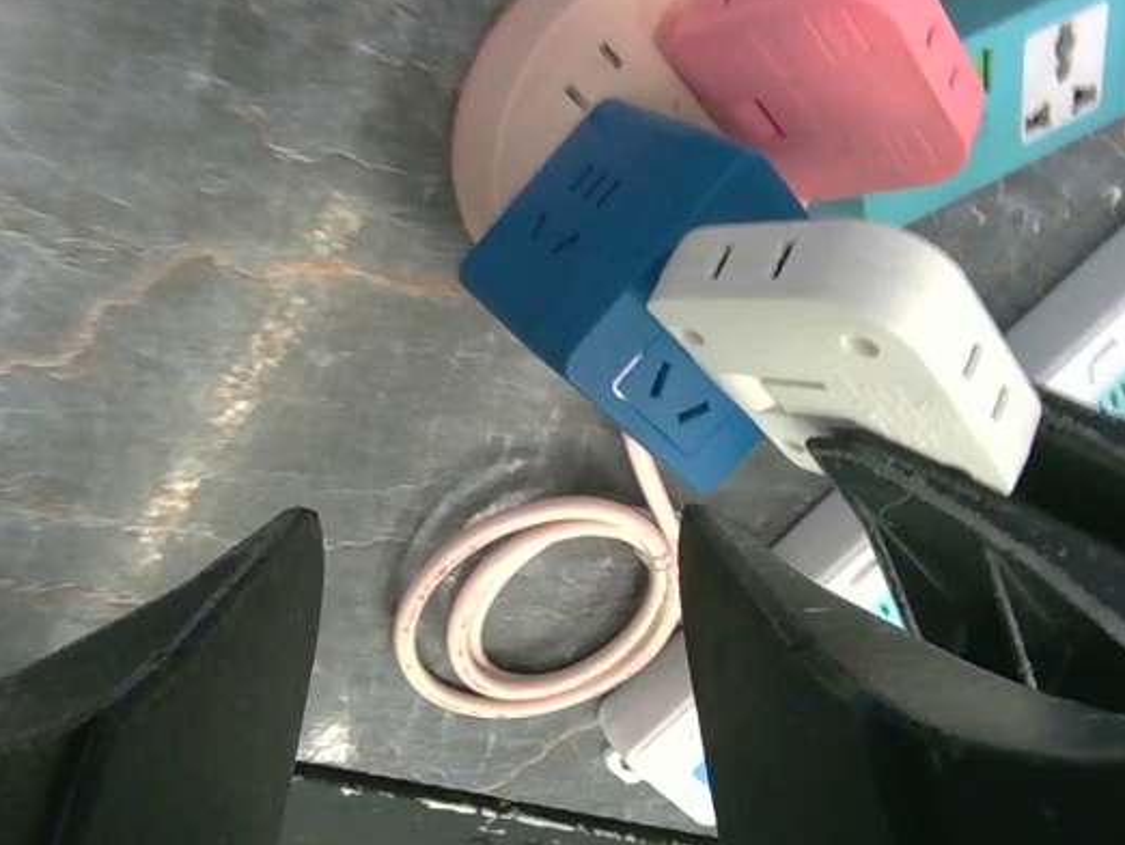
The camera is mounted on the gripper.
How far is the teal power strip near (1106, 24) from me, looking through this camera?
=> ~28.2 cm
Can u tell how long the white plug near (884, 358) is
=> ~6.1 cm
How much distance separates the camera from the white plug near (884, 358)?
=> ~14.8 cm
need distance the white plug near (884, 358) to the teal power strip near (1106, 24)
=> ~21.2 cm
